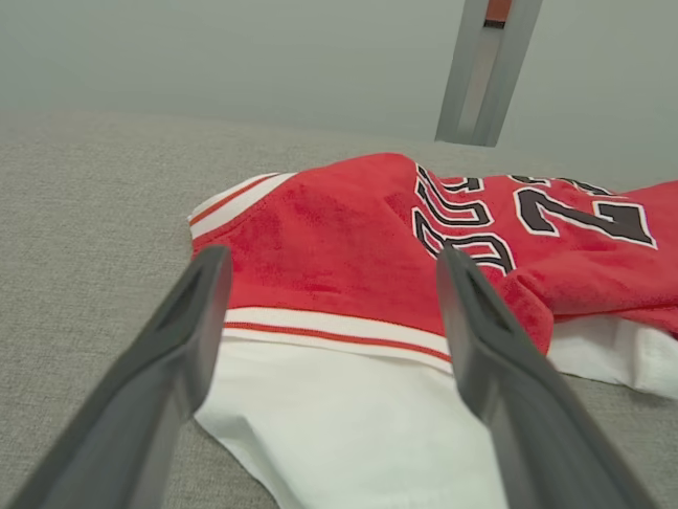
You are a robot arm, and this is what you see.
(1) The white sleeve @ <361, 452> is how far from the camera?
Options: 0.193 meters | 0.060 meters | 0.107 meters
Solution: 0.193 meters
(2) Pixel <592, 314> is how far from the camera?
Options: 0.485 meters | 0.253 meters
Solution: 0.253 meters
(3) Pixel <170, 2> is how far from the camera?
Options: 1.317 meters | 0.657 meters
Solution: 0.657 meters
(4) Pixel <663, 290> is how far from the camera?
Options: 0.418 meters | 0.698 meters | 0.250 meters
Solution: 0.250 meters
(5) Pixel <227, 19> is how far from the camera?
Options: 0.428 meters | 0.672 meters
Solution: 0.672 meters
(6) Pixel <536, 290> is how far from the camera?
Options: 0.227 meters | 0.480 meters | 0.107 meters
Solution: 0.227 meters
